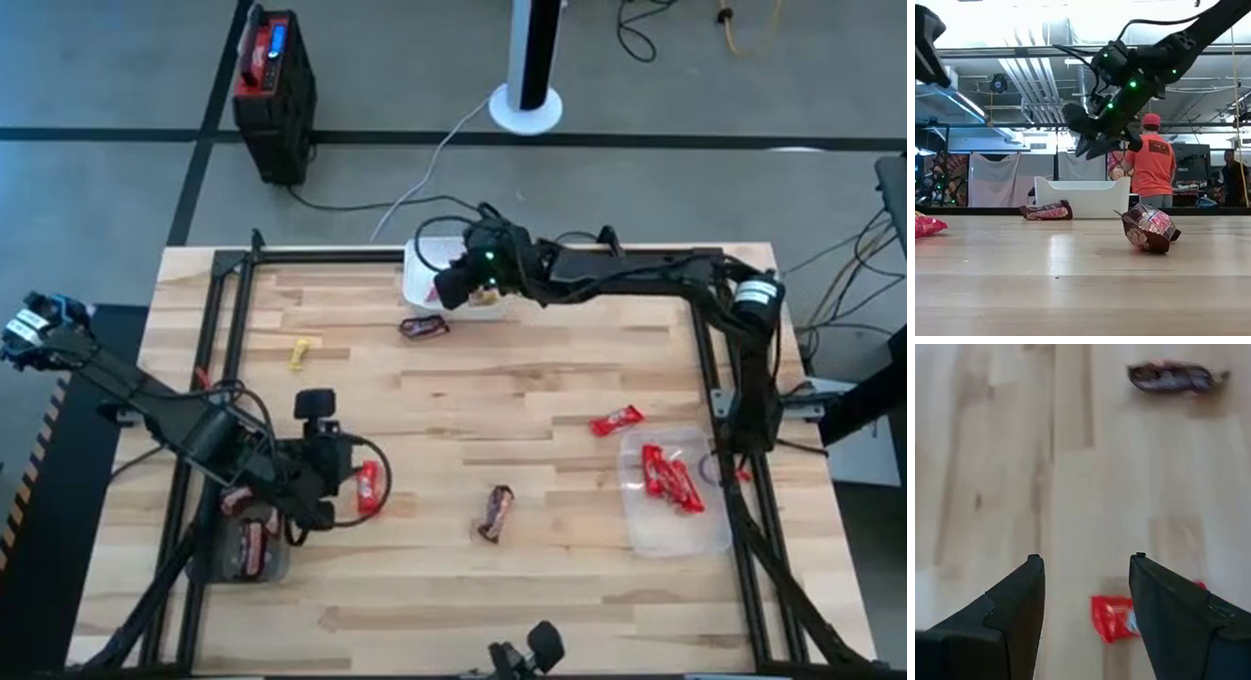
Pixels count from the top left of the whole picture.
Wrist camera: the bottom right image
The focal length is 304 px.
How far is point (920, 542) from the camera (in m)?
0.328
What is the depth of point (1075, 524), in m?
0.279
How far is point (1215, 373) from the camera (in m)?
0.265
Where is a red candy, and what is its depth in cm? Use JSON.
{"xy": [1117, 617], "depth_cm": 22.9}
